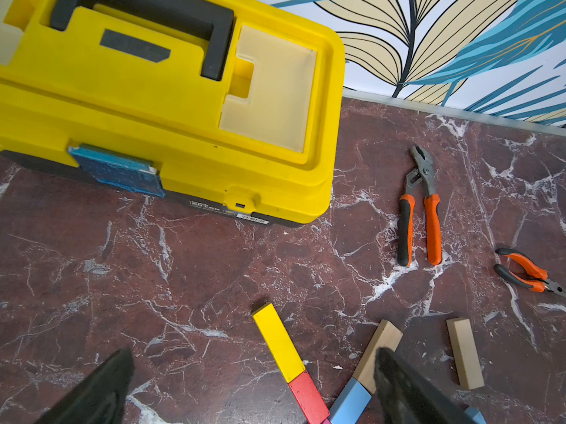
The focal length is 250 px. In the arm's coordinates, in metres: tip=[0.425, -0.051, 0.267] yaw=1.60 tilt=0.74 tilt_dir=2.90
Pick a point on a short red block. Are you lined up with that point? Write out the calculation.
Short red block: at (310, 401)
Where the gripper would land if lowered straight down: (208, 305)
Gap right in the image ≈ 0.132 m
Gap up in the image ≈ -0.113 m
Image right, in the arm's axes = (cos(yaw), sin(yaw)) = (cos(1.60), sin(1.60)) = (-0.029, 1.000)
Image up, in the arm's axes = (-sin(yaw), cos(yaw)) = (-1.000, -0.029)
Move = gap right × image right + gap up × image up = 0.132 × (-0.029, 1.000) + (-0.113) × (-1.000, -0.029) = (0.109, 0.135) m
Target = tip + move = (0.425, -0.051) + (0.109, 0.135) = (0.534, 0.084) m
Distance to move = √(0.109² + 0.135²) = 0.174 m
Lined up (within 0.02 m)? 0.174 ≥ 0.02, so no
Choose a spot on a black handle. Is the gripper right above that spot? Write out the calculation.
Black handle: at (194, 16)
Where the gripper would land if lowered straight down: (208, 305)
Gap right in the image ≈ -0.031 m
Gap up in the image ≈ 0.223 m
Image right, in the arm's axes = (cos(yaw), sin(yaw)) = (cos(1.60), sin(1.60)) = (-0.029, 1.000)
Image up, in the arm's axes = (-sin(yaw), cos(yaw)) = (-1.000, -0.029)
Move = gap right × image right + gap up × image up = -0.031 × (-0.029, 1.000) + 0.223 × (-1.000, -0.029) = (-0.222, -0.037) m
Target = tip + move = (0.425, -0.051) + (-0.222, -0.037) = (0.203, -0.088) m
Distance to move = √((-0.222)² + (-0.037)²) = 0.225 m
Lined up (within 0.02 m)? 0.225 ≥ 0.02, so no
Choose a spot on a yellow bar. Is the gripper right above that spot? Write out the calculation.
Yellow bar: at (291, 366)
Where the gripper would land if lowered straight down: (208, 305)
Gap right in the image ≈ 0.106 m
Gap up in the image ≈ -0.072 m
Image right, in the arm's axes = (cos(yaw), sin(yaw)) = (cos(1.60), sin(1.60)) = (-0.029, 1.000)
Image up, in the arm's axes = (-sin(yaw), cos(yaw)) = (-1.000, -0.029)
Move = gap right × image right + gap up × image up = 0.106 × (-0.029, 1.000) + (-0.072) × (-1.000, -0.029) = (0.069, 0.108) m
Target = tip + move = (0.425, -0.051) + (0.069, 0.108) = (0.494, 0.057) m
Distance to move = √(0.069² + 0.108²) = 0.128 m
Lined up (within 0.02 m)? 0.128 ≥ 0.02, so no
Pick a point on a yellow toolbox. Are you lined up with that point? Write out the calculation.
Yellow toolbox: at (180, 97)
Where the gripper would land if lowered straight down: (208, 305)
Gap right in the image ≈ -0.038 m
Gap up in the image ≈ 0.152 m
Image right, in the arm's axes = (cos(yaw), sin(yaw)) = (cos(1.60), sin(1.60)) = (-0.029, 1.000)
Image up, in the arm's axes = (-sin(yaw), cos(yaw)) = (-1.000, -0.029)
Move = gap right × image right + gap up × image up = -0.038 × (-0.029, 1.000) + 0.152 × (-1.000, -0.029) = (-0.151, -0.042) m
Target = tip + move = (0.425, -0.051) + (-0.151, -0.042) = (0.274, -0.093) m
Distance to move = √((-0.151)² + (-0.042)²) = 0.157 m
Lined up (within 0.02 m)? 0.157 ≥ 0.02, so no
